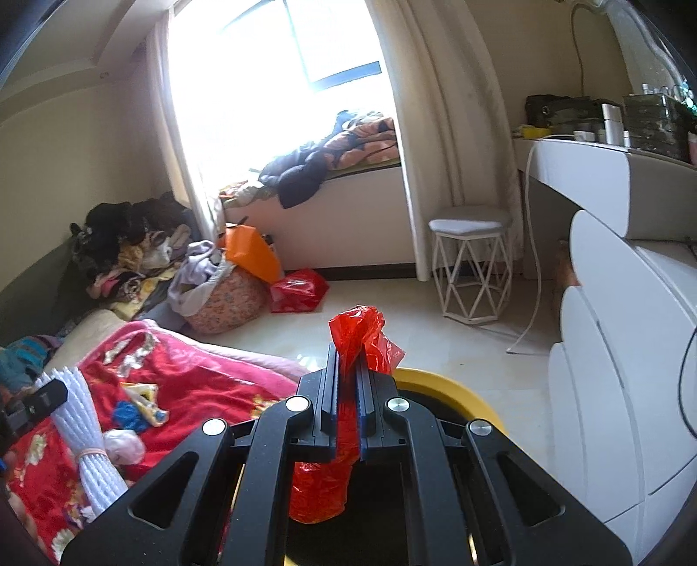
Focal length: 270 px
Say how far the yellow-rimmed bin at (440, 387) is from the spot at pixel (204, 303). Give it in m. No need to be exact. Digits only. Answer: 1.5
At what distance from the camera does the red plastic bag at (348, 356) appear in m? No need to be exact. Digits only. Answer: 0.1
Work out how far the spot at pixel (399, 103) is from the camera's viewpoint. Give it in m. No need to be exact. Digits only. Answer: 0.9
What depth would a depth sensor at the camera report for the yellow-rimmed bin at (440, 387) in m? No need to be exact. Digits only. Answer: 0.3
